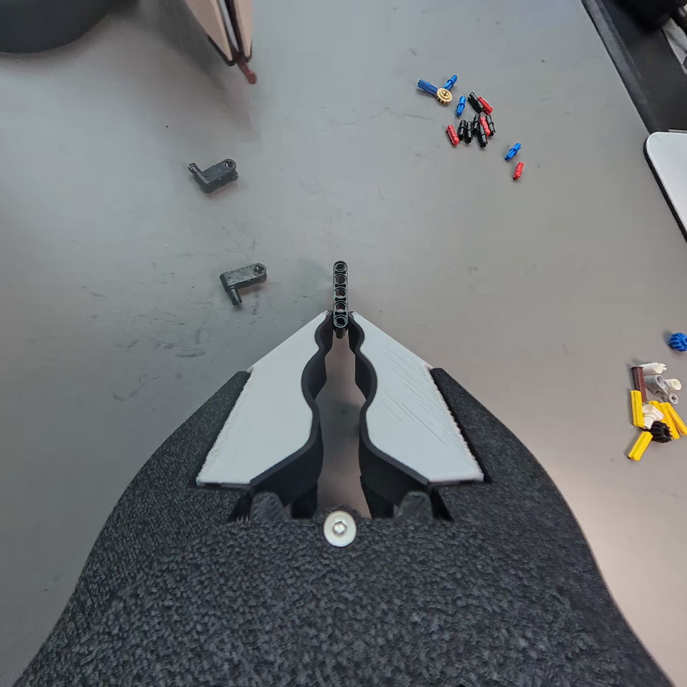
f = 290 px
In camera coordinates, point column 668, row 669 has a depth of 15 centimetres.
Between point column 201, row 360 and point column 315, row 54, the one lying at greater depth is point column 315, row 54.
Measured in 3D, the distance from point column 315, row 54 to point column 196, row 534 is 29 centimetres.
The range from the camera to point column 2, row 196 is 14 centimetres.
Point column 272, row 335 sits 15 centimetres from the camera.
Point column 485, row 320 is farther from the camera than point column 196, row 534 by 13 centimetres.
